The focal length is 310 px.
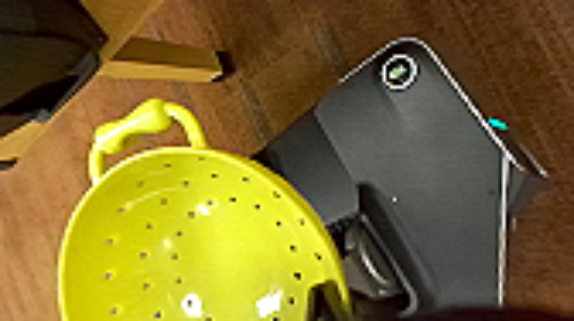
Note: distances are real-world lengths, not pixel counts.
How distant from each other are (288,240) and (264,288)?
0.097 feet

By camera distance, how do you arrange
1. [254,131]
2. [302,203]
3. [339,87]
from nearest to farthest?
[302,203]
[339,87]
[254,131]

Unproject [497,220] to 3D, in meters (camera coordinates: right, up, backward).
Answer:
(0.307, -0.087, -0.450)

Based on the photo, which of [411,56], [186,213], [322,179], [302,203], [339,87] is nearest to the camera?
[302,203]

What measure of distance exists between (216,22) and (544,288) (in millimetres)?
1183

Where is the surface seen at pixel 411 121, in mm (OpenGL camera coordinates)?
(205, 65, -506)

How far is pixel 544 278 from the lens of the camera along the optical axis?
2.279 ft

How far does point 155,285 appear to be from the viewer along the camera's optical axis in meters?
0.165

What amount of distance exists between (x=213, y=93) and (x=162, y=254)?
1027 mm

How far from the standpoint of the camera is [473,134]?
455 millimetres

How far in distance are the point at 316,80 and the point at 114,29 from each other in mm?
690

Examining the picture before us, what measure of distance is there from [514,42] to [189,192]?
29.97 inches

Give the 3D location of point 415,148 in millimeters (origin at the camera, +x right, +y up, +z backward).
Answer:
(212, 20, -507)

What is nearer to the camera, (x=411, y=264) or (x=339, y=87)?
(x=411, y=264)

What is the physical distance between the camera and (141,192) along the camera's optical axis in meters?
0.161

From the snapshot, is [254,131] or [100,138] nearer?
[100,138]

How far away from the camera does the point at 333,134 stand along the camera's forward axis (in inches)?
23.40

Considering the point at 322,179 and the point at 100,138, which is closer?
the point at 100,138

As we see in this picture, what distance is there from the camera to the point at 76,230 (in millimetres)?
153

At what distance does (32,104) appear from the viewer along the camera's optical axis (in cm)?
27.1

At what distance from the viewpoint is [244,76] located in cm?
103.8

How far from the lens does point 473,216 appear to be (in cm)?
46.8

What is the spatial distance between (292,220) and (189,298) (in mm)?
73
